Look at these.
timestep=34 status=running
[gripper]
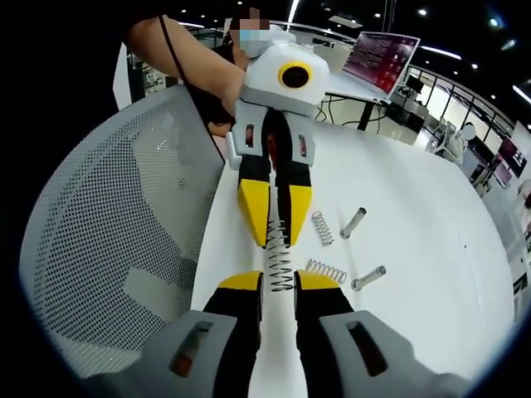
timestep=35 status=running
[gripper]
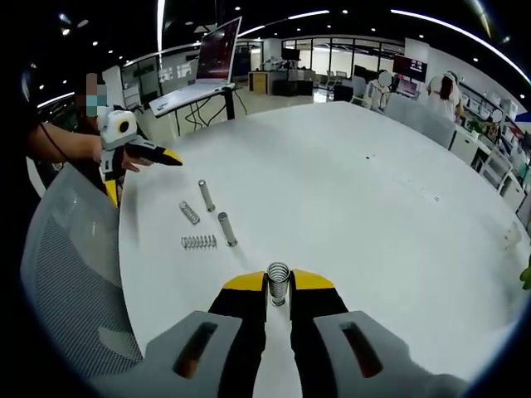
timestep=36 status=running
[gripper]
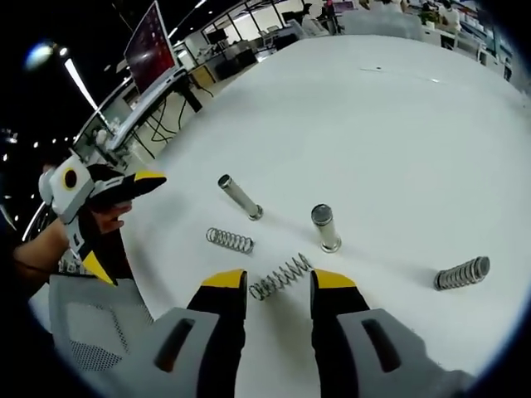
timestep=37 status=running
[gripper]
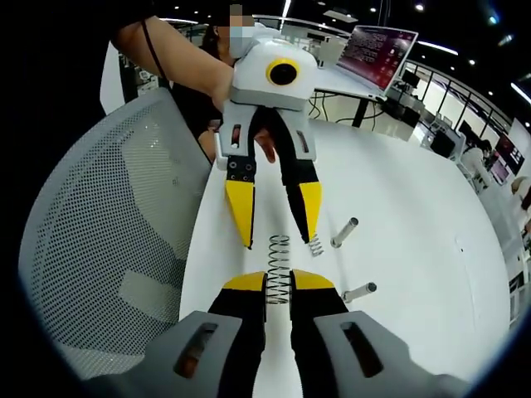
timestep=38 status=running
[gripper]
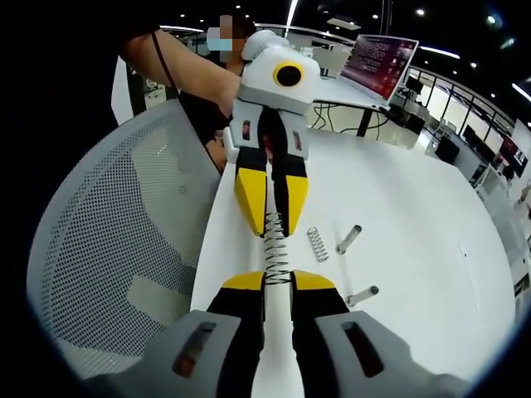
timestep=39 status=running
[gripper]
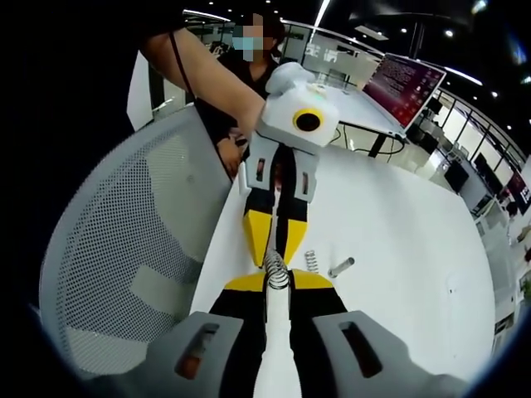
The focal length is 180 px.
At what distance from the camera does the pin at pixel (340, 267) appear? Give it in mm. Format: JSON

{"estimate_mm": 228}

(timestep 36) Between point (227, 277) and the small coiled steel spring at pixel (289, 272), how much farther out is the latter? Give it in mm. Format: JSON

{"estimate_mm": 40}

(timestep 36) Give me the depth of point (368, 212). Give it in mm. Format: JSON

{"estimate_mm": 133}

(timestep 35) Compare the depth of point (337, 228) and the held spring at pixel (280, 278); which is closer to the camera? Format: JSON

{"estimate": "held spring at pixel (280, 278)"}

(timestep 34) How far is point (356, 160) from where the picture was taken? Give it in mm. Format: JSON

{"estimate_mm": 394}

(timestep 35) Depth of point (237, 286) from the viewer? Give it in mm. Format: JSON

{"estimate_mm": 86}

